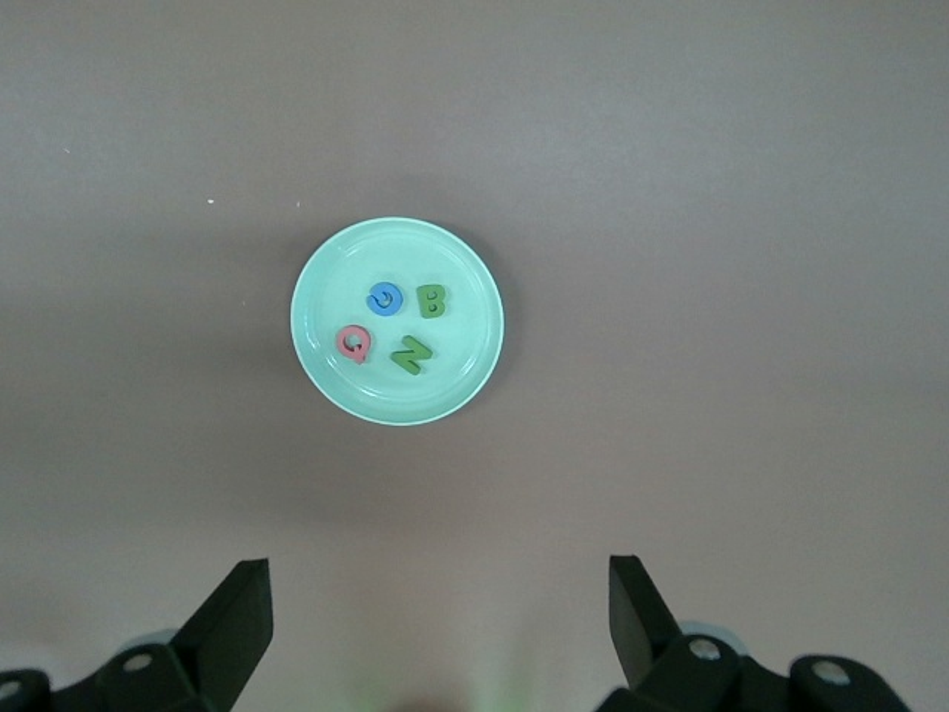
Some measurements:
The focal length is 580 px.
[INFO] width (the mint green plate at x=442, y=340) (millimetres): 198
